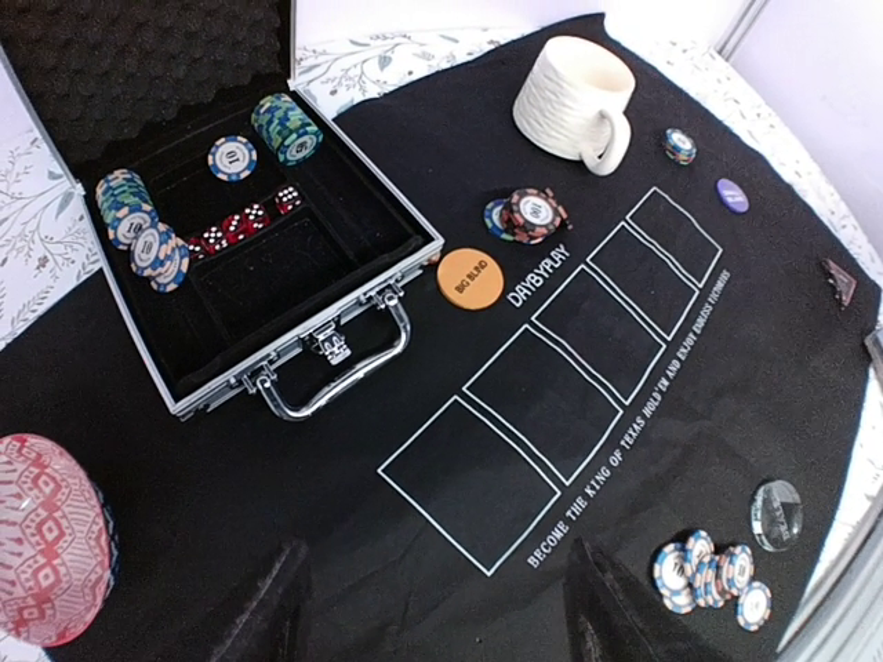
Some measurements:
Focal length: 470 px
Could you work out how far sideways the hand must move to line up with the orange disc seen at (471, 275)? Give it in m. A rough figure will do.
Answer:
0.02 m right
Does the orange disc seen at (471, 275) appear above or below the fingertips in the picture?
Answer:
Above
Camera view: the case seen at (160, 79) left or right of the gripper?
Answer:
Left
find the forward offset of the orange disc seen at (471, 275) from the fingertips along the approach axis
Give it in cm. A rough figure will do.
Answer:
26 cm
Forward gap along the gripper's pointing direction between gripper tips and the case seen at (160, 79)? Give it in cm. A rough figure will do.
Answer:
26 cm
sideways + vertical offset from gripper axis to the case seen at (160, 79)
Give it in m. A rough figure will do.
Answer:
0.20 m left, 0.13 m up
